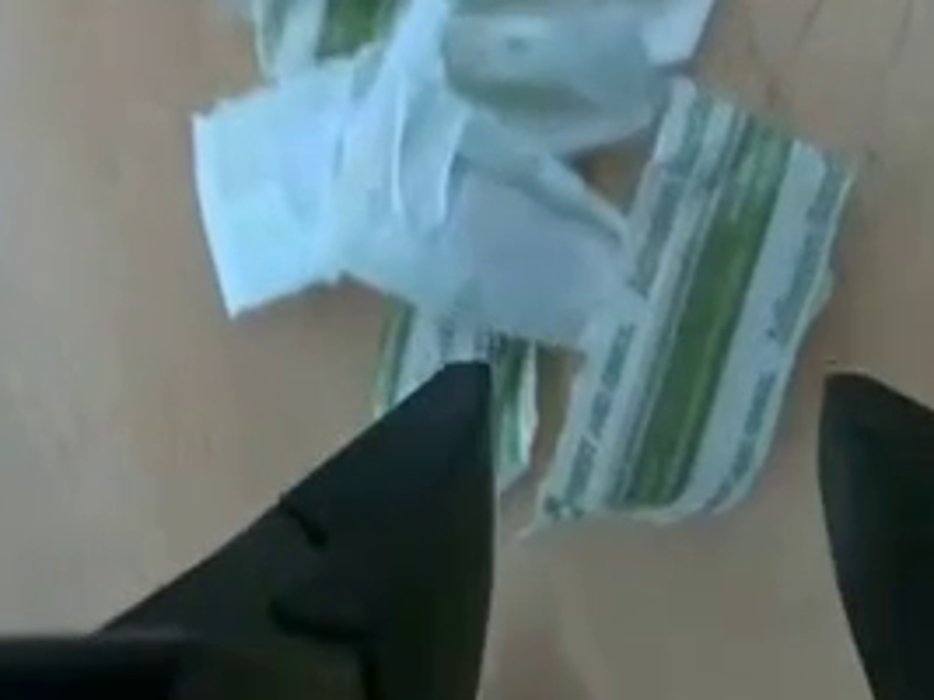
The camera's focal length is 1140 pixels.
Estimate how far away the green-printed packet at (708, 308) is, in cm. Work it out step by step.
Actual size: about 4.5 cm
Opposite edges: (637, 514), (771, 127)
Apparent size = sqrt((771 - 637)^2 + (514 - 127)^2) = 410 px
Depth = focal length * actual size / apparent size = 1140 * 4.5 / 410 = 12.5 cm
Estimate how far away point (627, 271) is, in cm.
12.5
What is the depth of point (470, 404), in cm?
9.7
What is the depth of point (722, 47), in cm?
13.3
